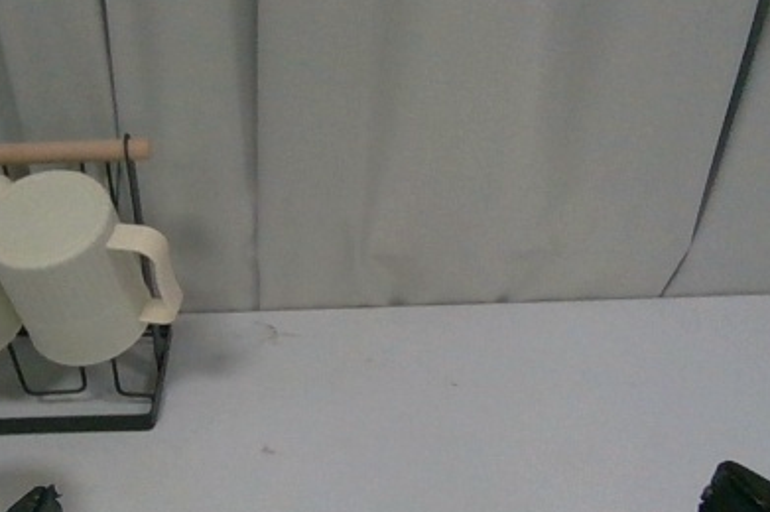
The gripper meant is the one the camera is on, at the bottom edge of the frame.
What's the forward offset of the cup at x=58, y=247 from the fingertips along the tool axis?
30.7 centimetres
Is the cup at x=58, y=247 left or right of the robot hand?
left
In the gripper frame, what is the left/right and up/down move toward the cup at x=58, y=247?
13.1 centimetres to the left, 11.0 centimetres down
